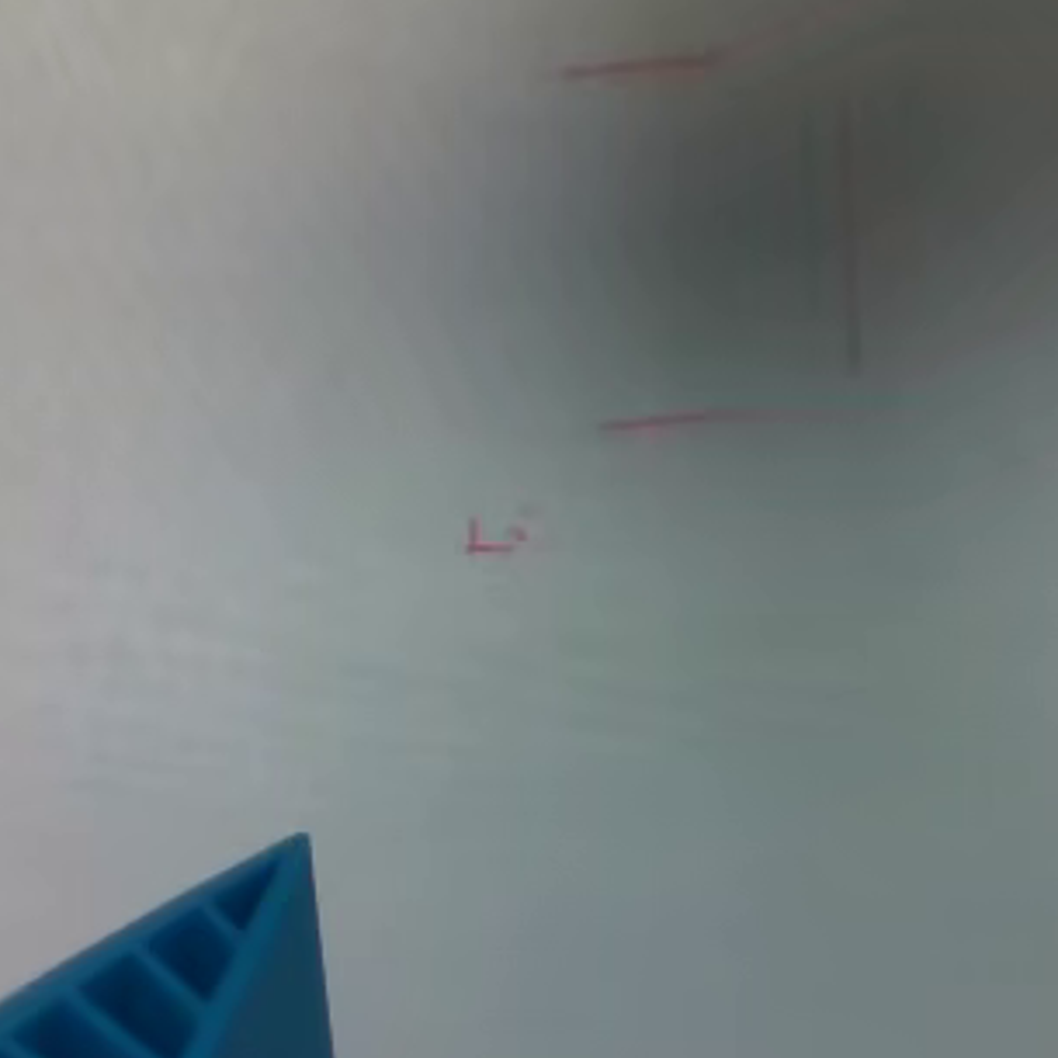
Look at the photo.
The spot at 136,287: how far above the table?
about 0.0 inches
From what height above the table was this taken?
about 15.8 inches
